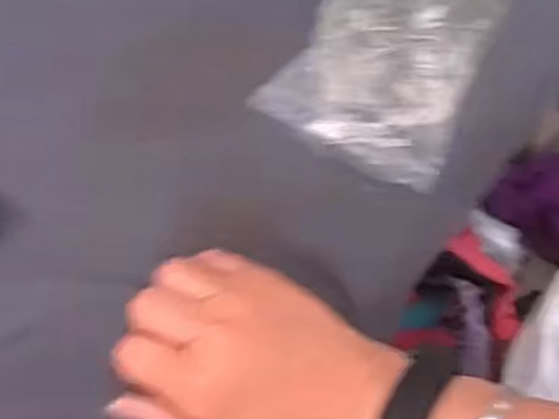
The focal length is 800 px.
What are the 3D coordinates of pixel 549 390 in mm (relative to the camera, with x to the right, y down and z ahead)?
(240, 161, 694)

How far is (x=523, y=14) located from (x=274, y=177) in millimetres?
276

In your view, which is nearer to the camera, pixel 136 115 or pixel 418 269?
pixel 418 269

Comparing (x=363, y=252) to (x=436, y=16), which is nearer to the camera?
(x=363, y=252)

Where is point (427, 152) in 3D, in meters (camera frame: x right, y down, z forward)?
(0.084, -0.033, 0.450)

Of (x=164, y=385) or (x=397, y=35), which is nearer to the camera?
(x=164, y=385)

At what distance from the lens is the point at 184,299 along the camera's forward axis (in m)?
0.368

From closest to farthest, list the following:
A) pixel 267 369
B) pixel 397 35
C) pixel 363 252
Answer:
1. pixel 267 369
2. pixel 363 252
3. pixel 397 35

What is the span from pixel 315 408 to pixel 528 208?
64.4 cm

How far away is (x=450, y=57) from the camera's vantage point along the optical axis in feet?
1.537

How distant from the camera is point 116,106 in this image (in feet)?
2.009

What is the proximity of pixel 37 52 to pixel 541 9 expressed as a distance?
0.376m

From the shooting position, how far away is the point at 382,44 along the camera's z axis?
48.0 cm

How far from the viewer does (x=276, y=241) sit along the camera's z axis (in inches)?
17.02

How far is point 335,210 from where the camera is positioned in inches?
17.30

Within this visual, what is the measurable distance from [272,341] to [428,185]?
13.6 cm

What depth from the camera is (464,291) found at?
2.427 feet

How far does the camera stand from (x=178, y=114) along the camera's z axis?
2.062ft

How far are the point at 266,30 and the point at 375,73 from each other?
0.629 feet

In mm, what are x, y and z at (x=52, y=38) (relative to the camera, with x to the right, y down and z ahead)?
(-166, -126, 597)

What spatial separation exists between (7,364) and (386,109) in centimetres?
24.8

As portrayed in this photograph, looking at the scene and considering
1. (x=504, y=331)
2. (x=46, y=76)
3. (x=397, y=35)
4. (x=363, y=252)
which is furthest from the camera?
(x=504, y=331)

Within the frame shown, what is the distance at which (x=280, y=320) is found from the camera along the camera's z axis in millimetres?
368
